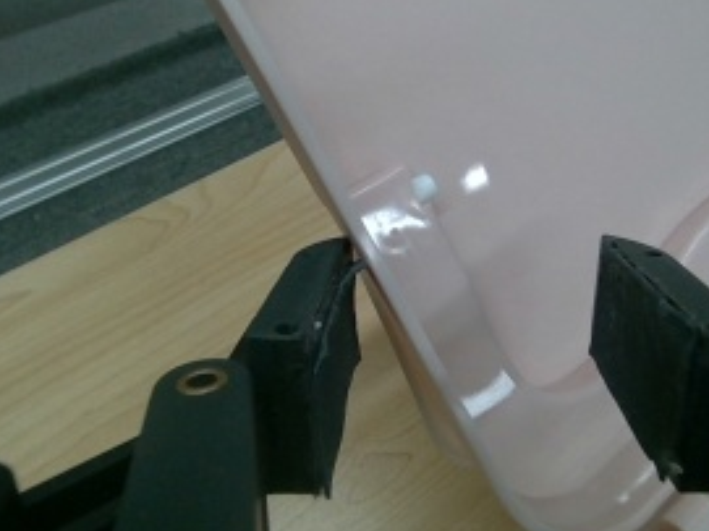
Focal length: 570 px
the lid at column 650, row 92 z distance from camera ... 17 cm.
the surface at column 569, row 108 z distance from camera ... 16 cm.
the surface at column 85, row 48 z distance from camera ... 127 cm.
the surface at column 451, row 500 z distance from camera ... 23 cm.
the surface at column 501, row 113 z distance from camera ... 16 cm.
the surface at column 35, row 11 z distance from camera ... 134 cm.
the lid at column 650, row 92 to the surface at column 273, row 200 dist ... 20 cm.
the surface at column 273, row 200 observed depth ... 32 cm.
